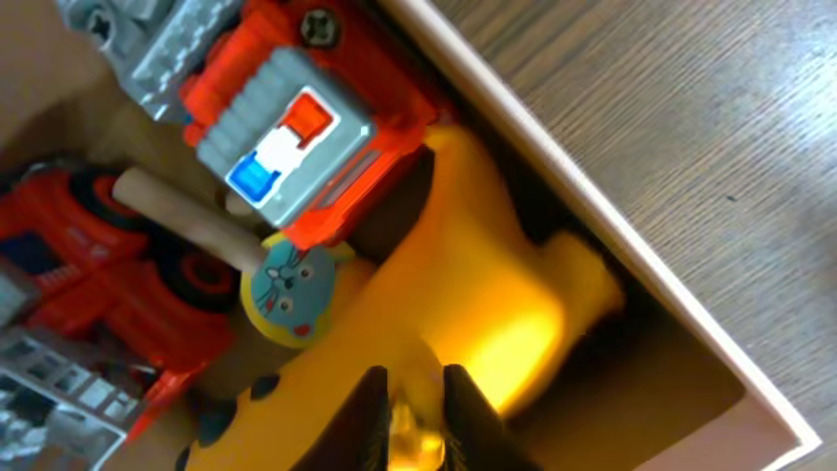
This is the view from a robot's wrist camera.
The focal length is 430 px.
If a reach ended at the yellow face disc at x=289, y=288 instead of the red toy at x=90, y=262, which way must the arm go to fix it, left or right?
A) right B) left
B)

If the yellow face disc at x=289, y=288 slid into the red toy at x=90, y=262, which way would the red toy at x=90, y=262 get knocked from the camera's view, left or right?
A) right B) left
B)

